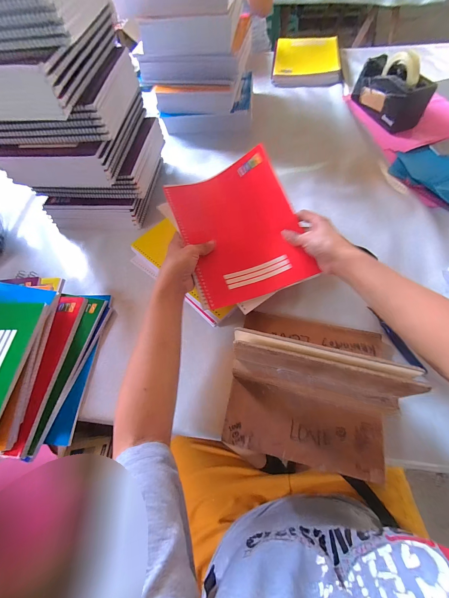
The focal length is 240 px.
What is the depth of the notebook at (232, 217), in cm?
41.2
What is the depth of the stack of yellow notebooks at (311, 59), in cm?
79.4
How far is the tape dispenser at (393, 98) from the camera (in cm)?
61.5
